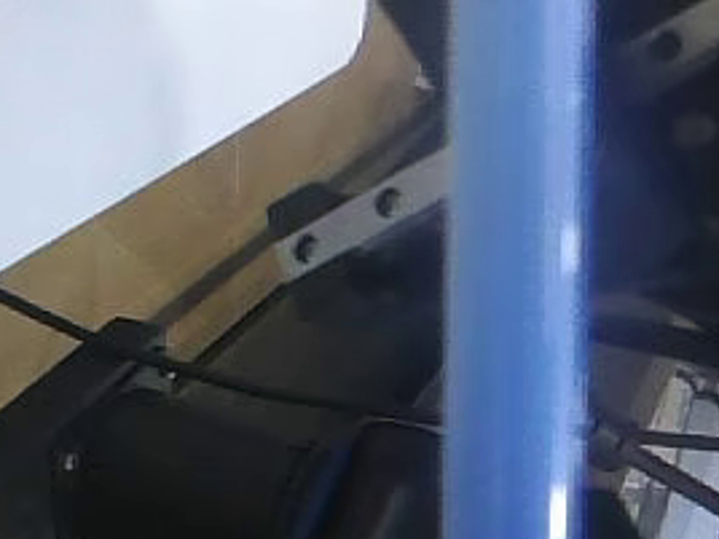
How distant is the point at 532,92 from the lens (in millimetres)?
80

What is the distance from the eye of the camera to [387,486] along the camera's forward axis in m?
0.501

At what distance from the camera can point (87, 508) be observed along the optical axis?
0.516 metres

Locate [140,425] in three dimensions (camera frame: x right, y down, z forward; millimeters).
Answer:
(-84, 60, 522)

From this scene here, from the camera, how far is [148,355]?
0.553 meters

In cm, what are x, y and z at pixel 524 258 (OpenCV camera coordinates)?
(1.0, -0.1, 8.1)

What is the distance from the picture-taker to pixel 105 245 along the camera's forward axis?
75.86 inches

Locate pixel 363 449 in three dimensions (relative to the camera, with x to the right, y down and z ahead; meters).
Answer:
(0.002, 0.070, 0.513)

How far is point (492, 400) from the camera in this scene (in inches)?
3.24

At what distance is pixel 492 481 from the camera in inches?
3.26

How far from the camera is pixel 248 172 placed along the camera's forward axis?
7.511ft

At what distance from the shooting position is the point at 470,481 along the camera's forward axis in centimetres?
8.3
